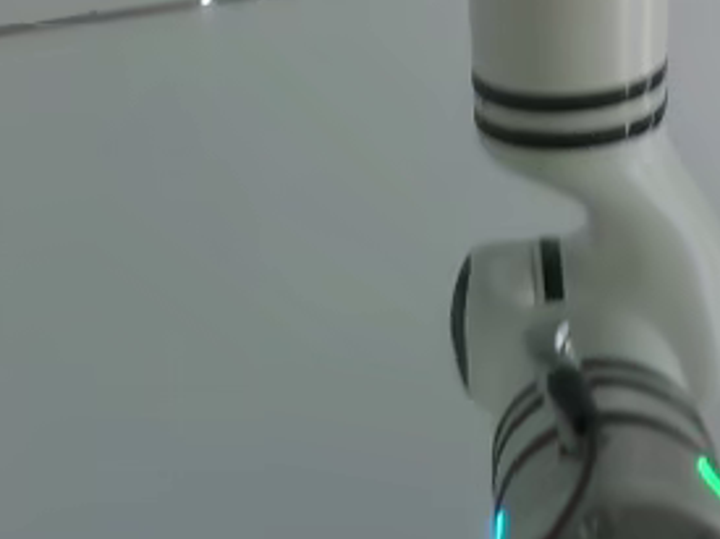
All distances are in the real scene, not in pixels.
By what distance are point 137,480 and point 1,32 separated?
248mm

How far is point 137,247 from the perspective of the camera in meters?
0.809

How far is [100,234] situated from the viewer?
0.802 metres

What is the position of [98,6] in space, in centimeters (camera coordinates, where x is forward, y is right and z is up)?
(77.1, -12.7, 12.8)

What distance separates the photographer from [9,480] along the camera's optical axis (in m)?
0.827

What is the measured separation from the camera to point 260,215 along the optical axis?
821 mm

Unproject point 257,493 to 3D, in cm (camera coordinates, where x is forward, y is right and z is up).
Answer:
(86.4, -5.6, -12.3)

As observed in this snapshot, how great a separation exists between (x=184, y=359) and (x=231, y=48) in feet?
0.542

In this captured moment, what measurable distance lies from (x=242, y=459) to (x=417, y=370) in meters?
0.108

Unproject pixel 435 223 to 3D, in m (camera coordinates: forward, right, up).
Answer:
(0.847, 0.040, 0.024)

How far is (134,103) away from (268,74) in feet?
0.226

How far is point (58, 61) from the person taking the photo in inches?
30.50

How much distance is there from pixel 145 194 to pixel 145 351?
0.084 metres

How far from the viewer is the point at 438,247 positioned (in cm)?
85.1

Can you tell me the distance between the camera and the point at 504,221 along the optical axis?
0.856 metres

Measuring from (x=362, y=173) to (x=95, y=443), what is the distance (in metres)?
0.201

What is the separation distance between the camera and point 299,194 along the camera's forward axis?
82.3 centimetres

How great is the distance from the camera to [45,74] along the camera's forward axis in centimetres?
77.5
